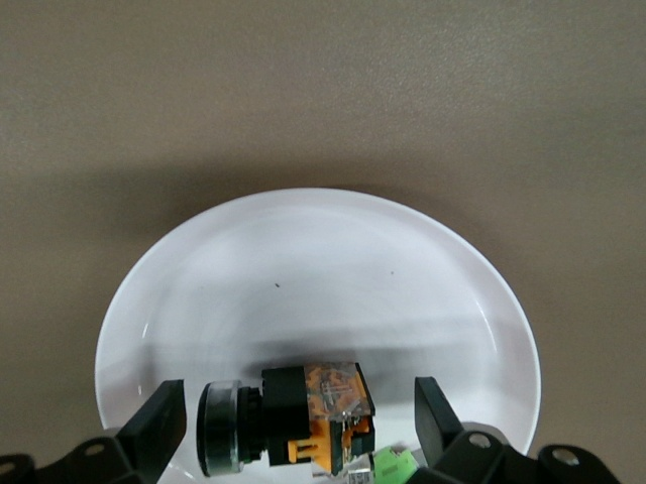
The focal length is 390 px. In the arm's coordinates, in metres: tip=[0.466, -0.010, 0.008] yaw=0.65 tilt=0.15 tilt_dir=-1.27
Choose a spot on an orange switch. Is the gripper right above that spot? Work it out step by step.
Orange switch: at (288, 418)
Where the gripper would land: (299, 385)
Error right in the image ~ -0.003 m
Error up in the image ~ -0.003 m
Image right, in the arm's axes = (cos(yaw), sin(yaw)) = (cos(0.65), sin(0.65)) = (0.796, 0.605)
Image up, in the arm's axes = (-sin(yaw), cos(yaw)) = (-0.605, 0.796)
Move = error right * image right + error up * image up = -0.003 * (0.796, 0.605) + (-0.003) * (-0.605, 0.796) = (-0.001, -0.004) m
Goal = tip + move = (0.466, -0.010) + (-0.001, -0.004) = (0.465, -0.014) m
Length of the move = sqrt((-0.001)**2 + (-0.004)**2) = 0.004 m
Lined up (within 0.02 m)? 0.004 < 0.02, so yes
